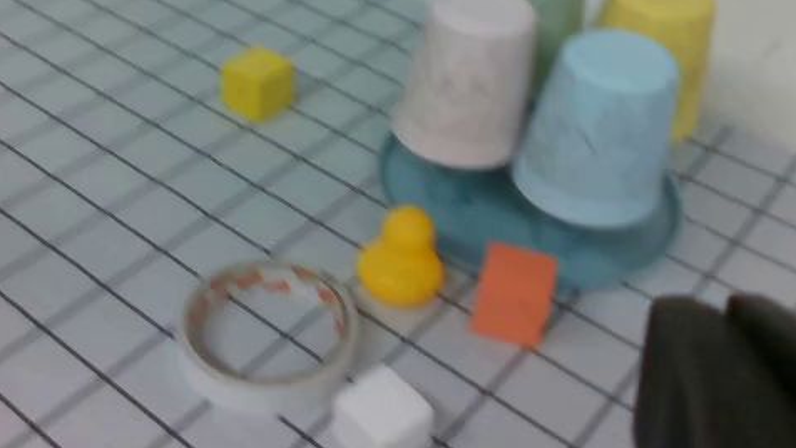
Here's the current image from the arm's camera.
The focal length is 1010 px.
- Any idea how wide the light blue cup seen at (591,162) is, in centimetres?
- 6.3 centimetres
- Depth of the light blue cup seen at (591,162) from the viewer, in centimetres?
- 48.4 centimetres
